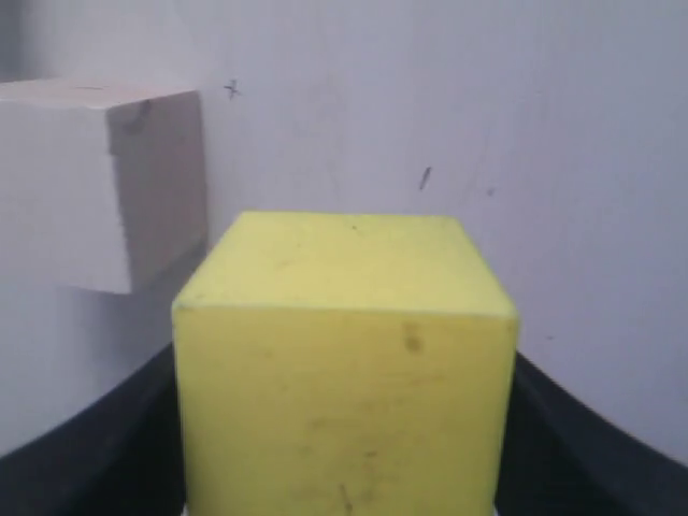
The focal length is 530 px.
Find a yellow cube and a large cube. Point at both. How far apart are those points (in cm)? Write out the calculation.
Yellow cube: at (345, 343), depth ≈ 7.8 cm
Large cube: at (103, 185), depth ≈ 20.7 cm
Gap in the image plane ≈ 9.9 cm
Depth gap = 20.7 − 7.8 = 12.9 cm
Distance = √(gap in the image plane² + depth gap²) = √(9.9² + 12.9²) = 16.3 cm
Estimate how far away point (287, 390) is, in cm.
8.0
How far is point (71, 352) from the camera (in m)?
0.347
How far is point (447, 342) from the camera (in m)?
0.079
